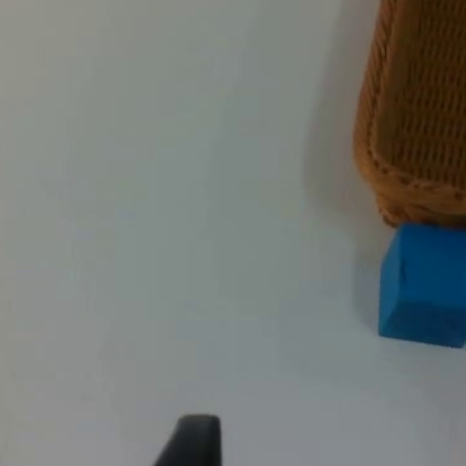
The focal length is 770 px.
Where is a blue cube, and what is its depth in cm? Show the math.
Pixel: (433, 293)
Endpoints: (426, 342), (443, 228)
Apparent size = √((443 - 426)² + (342 - 228)²) = 115 px
Real size ≈ 6.6 cm
Distance = focal length × real size / apparent size = 770 × 6.6 / 115 = 44.2 cm
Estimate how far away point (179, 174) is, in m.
0.51
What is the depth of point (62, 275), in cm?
46.2
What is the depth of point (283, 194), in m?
0.50
